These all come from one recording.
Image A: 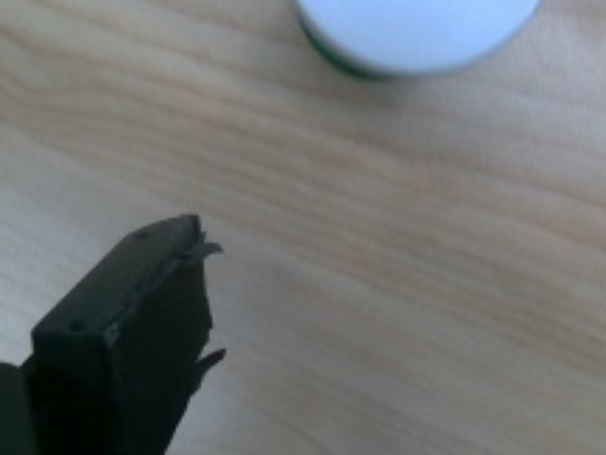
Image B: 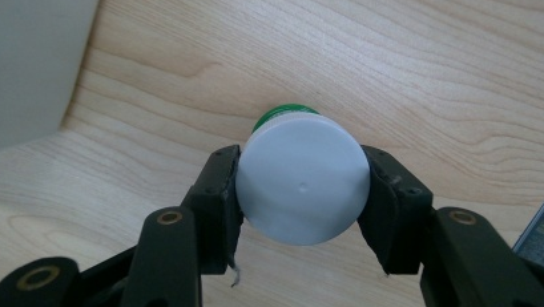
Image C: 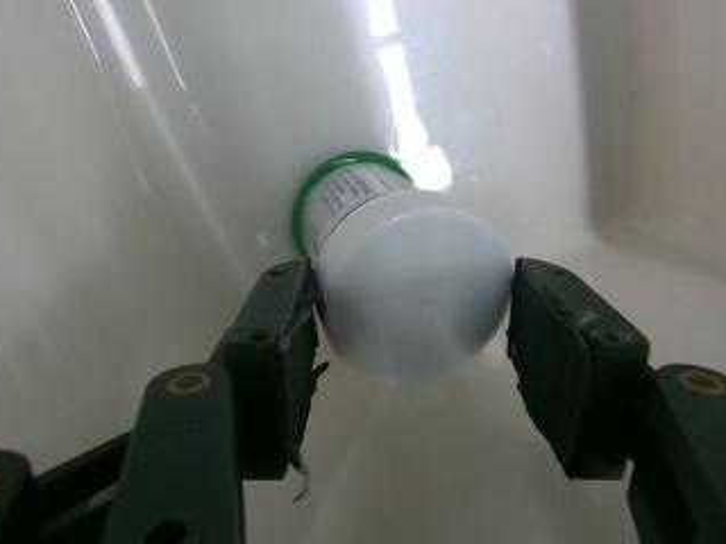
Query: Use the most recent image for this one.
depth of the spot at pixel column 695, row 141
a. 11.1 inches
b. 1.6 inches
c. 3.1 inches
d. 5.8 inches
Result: d
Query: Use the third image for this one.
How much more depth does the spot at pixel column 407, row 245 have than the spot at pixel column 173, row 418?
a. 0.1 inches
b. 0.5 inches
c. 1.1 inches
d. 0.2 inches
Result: c
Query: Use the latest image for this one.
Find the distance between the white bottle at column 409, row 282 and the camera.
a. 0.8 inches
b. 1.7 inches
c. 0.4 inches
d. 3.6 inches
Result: d
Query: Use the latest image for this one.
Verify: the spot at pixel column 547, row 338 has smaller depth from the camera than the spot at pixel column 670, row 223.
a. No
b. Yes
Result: b
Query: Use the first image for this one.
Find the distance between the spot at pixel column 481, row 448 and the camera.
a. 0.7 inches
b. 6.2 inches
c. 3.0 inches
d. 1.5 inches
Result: b
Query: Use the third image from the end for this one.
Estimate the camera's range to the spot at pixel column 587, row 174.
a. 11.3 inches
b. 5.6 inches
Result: b
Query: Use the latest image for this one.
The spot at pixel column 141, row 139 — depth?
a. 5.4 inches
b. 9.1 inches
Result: a
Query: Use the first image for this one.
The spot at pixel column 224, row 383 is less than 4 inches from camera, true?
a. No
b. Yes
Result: a
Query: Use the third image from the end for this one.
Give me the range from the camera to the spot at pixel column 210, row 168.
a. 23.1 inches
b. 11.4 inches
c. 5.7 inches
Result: c
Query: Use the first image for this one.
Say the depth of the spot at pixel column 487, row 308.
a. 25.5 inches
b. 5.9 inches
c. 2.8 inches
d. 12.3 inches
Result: b
